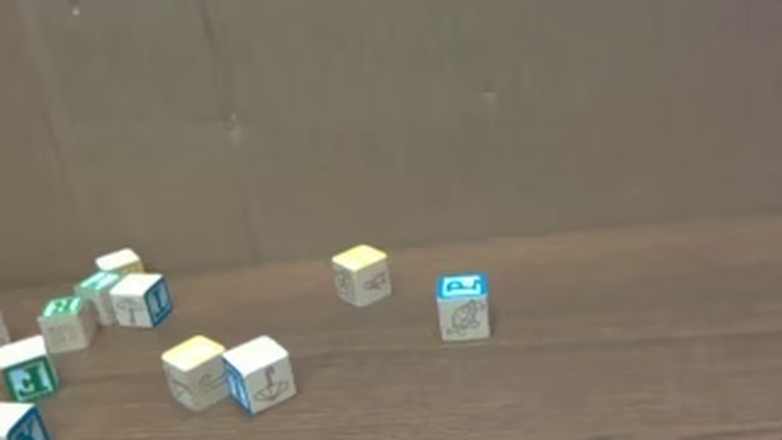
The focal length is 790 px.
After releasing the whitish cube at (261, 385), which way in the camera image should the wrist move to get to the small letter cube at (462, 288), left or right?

right

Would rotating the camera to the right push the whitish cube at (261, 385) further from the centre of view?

yes

